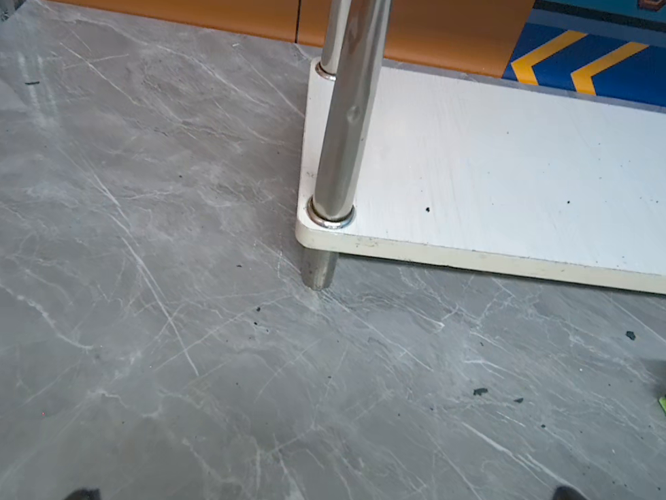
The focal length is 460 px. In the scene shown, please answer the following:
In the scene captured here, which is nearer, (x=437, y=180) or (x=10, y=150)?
(x=437, y=180)

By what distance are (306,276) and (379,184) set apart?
7.9cm

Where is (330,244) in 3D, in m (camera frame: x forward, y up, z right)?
(0.282, 0.003, -0.002)

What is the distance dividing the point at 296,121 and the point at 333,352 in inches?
9.39

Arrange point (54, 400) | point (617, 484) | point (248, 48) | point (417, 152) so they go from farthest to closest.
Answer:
point (248, 48), point (417, 152), point (617, 484), point (54, 400)

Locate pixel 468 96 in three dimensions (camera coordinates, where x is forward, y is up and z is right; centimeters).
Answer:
(40.3, 12.5, 11.8)

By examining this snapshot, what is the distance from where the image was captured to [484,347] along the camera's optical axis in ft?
1.054

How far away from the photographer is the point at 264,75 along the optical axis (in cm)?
49.1

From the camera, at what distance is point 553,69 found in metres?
0.611

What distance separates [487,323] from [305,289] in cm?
13.5

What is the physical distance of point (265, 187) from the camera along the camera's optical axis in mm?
385

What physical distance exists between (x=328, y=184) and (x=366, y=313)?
10.2 centimetres

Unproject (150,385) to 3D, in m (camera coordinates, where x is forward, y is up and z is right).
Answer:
(0.266, -0.075, -0.108)

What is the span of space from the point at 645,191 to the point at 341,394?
0.276 meters

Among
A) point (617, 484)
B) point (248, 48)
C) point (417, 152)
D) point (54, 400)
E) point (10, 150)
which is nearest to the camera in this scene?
point (54, 400)

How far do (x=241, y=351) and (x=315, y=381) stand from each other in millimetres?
50

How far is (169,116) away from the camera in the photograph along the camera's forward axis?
42.3 cm

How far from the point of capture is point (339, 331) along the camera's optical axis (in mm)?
310

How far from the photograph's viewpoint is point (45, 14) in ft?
1.632

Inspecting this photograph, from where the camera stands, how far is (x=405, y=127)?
35.8 centimetres

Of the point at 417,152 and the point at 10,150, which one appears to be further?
the point at 10,150

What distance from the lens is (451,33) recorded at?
1.892 feet

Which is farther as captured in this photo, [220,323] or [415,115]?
[415,115]
